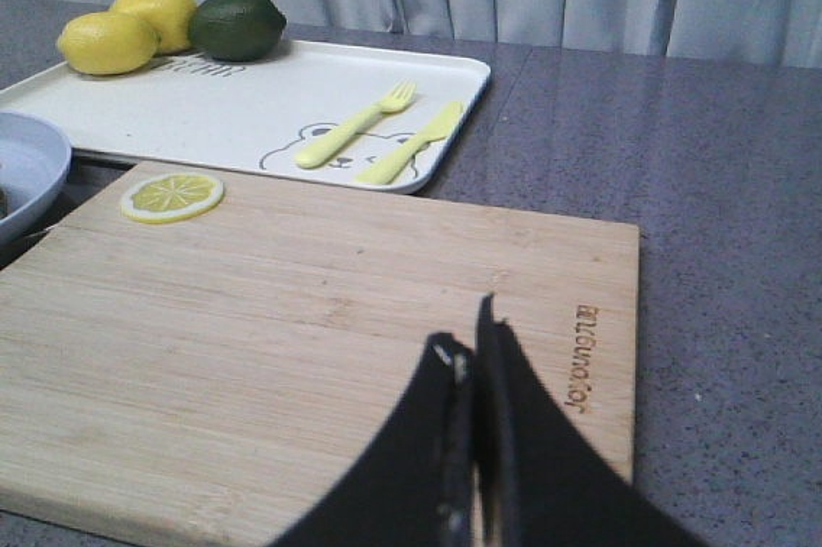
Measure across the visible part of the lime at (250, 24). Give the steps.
Real size ~ 8.7 cm
Edge pixels: (190, 24), (285, 24)
Apparent size = 285 - 190 = 95 px
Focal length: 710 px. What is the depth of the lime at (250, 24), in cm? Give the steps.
Depth = focal length * real size / apparent size = 710 * 8.7 / 95 = 65.0 cm
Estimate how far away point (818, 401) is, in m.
0.325
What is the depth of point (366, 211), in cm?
43.1
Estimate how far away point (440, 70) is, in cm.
68.5
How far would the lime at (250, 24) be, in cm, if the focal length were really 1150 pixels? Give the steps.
Depth = focal length * real size / apparent size = 1150 * 8.7 / 95 = 105.3 cm
